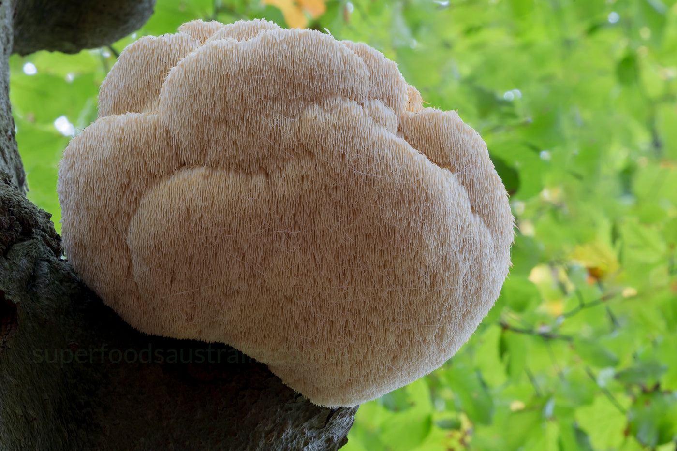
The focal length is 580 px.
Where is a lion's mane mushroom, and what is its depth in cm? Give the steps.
Location: (287, 206)
Endpoints: (88, 128), (497, 291)
Apparent size = √((497 - 88)² + (291 - 128)²) = 440 px
Actual size ≈ 24.0 cm
Distance from the camera = focal length · actual size / apparent size = 580 · 24.0 / 440 = 31.6 cm
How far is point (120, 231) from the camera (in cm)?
32.4
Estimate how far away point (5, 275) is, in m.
0.33
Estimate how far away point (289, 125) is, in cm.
30.6
